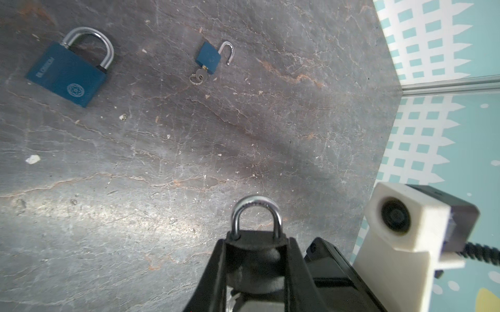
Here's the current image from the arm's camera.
If a cloth is pulled across the picture starting from the right edge, which gets covered first: the large padlock @ (x=67, y=75) or the small padlock @ (x=208, y=57)?
[a] the small padlock
[b] the large padlock
Answer: a
Counting pixel columns from the left edge, does the large padlock @ (x=67, y=75) come after the middle column?
[a] no
[b] yes
Answer: a
If you set aside whichever of the held padlock @ (x=255, y=201) and the ringed key @ (x=200, y=75) is farther from the camera, is the held padlock @ (x=255, y=201) what remains?
[a] yes
[b] no
Answer: a
If the held padlock @ (x=255, y=201) gets picked up only if it is not farther from the camera than the ringed key @ (x=200, y=75), does the held padlock @ (x=255, y=201) get picked up?
[a] yes
[b] no
Answer: a
